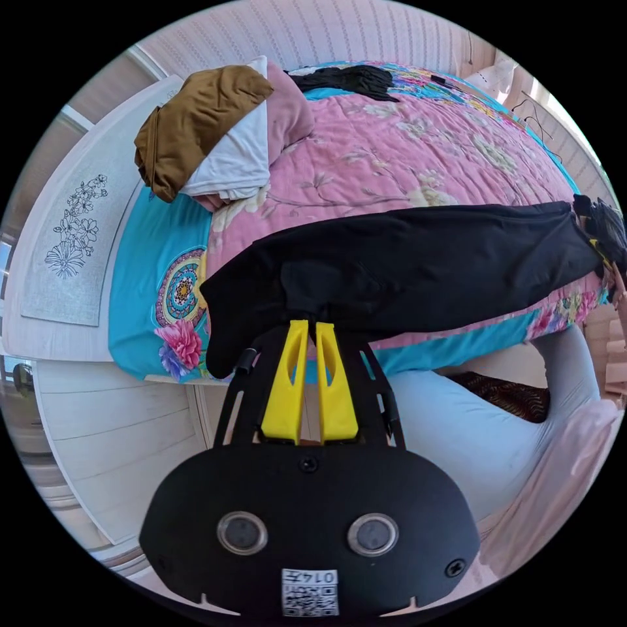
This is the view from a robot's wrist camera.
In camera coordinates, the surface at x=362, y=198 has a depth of 28.3 centimeters.
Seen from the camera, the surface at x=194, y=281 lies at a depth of 34.9 centimeters.
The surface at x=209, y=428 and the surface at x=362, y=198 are 144.5 centimeters apart.
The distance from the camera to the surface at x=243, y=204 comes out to 33.6 centimeters.
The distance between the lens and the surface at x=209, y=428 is 100.8 centimeters.
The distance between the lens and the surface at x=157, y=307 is 36.1 centimeters.
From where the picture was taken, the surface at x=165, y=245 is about 38.6 centimeters away.
